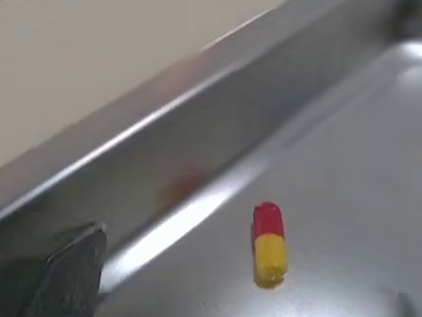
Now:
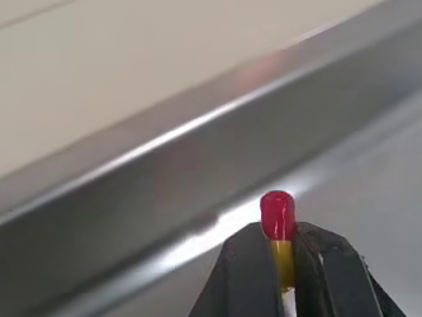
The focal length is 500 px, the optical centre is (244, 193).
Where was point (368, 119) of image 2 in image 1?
[233, 153]
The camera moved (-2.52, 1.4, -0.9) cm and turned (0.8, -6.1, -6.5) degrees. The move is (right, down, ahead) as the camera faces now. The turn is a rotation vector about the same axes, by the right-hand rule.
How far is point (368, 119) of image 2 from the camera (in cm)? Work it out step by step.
Match in image 1: (233, 153)
Lens distortion: small
With the camera's turn undone = (233, 153) rotated by (-0.8, 6.1, 6.5) degrees = (290, 162)
Shift in x = 290 - 368 = -78 px
Pixels from centre = 290 - 244 = 46 px
Depth = (focal length * move right - pixels from centre * move ahead) / shift = (500 * (-2.52) - 46 * (-0.9)) / (-78) = (-1260 - (-41.4)) / (-78) = -1218.6 / (-78) = 15.6 cm
